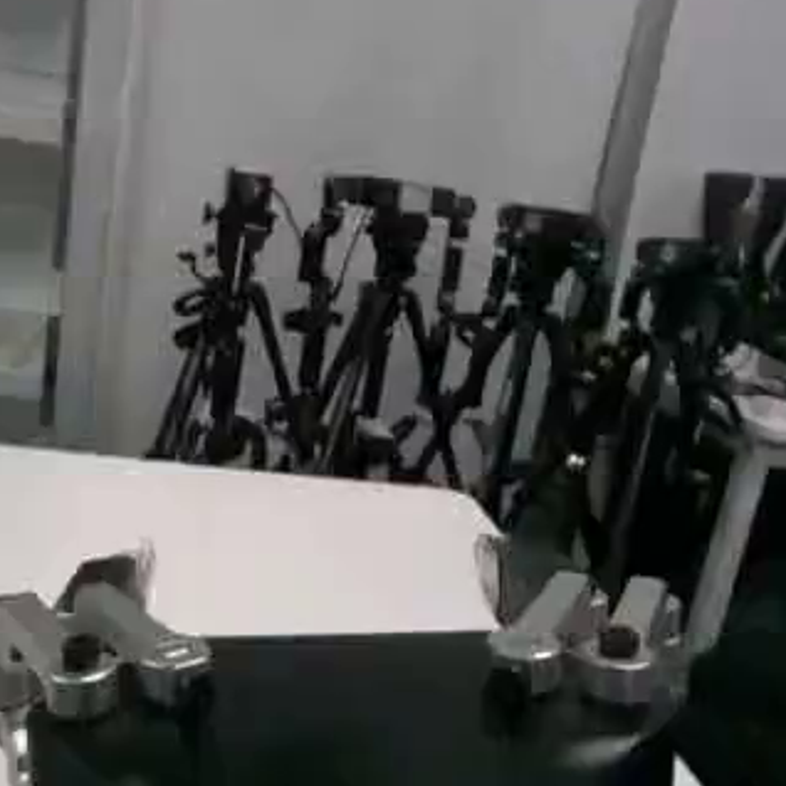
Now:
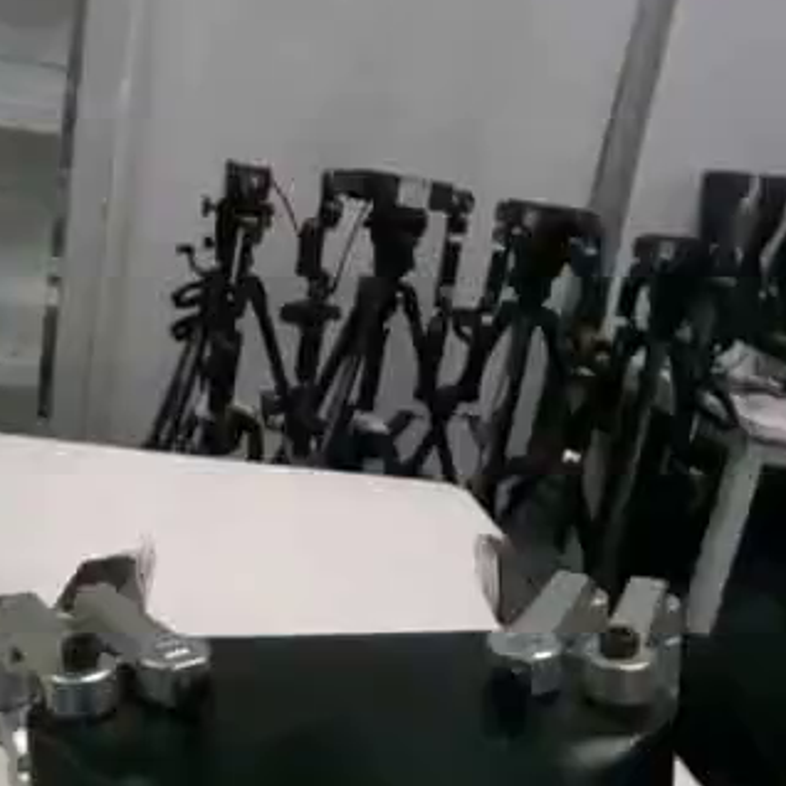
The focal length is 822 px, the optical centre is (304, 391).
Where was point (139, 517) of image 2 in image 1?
[139, 524]
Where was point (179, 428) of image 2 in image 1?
[182, 437]
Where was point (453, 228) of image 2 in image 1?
[455, 233]
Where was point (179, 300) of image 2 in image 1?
[181, 308]
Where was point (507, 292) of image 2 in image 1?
[510, 297]
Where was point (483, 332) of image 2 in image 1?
[485, 337]
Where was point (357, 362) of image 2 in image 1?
[359, 368]
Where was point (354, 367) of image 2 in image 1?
[357, 373]
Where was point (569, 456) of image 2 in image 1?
[574, 459]
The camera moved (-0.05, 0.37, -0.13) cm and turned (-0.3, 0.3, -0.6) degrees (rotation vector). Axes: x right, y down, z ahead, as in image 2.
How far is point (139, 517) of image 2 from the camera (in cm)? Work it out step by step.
In image 1: (139, 524)
Lens distortion: small
With the camera's turn undone = (139, 524) rotated by (0.3, -0.3, 0.6) degrees = (133, 518)
Disparity in x = 133 - 139 = -6 px, too small to triangulate
Depth by eye: about 63.4 cm
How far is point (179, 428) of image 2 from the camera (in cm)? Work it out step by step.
In image 1: (182, 437)
Lens distortion: small
With the camera's turn undone = (182, 437) rotated by (0.3, -0.3, 0.6) degrees = (177, 431)
Disparity in y = 431 - 428 = 3 px, too small to triangulate
Depth by eye: about 131.8 cm
